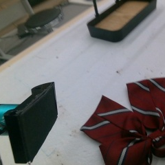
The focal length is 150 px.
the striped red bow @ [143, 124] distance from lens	7.1in
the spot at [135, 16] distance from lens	12.8in
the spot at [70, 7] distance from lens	98.7in
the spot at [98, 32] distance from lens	13.5in
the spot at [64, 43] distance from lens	15.3in
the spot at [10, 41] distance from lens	84.8in
